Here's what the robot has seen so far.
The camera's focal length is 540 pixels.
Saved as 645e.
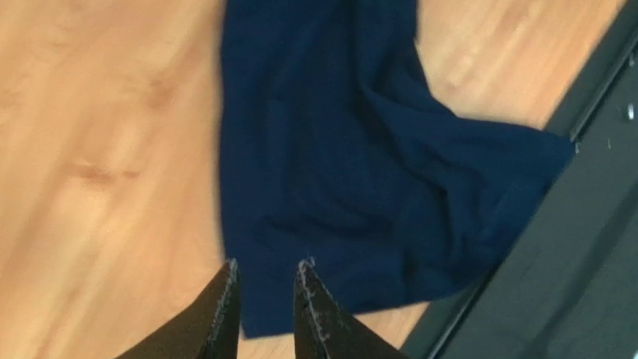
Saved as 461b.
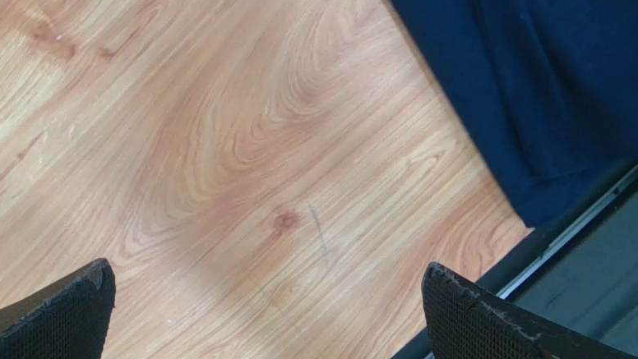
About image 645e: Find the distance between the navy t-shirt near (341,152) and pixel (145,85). 169 mm
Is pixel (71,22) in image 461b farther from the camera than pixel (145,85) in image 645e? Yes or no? no
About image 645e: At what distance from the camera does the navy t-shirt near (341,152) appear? 420 mm
